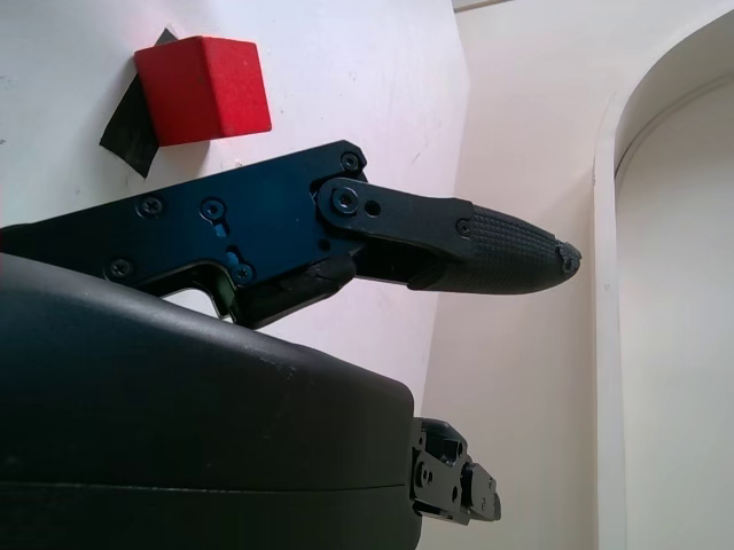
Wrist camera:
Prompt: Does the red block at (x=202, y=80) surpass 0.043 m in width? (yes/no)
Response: Yes

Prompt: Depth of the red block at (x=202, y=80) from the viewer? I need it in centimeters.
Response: 21 cm

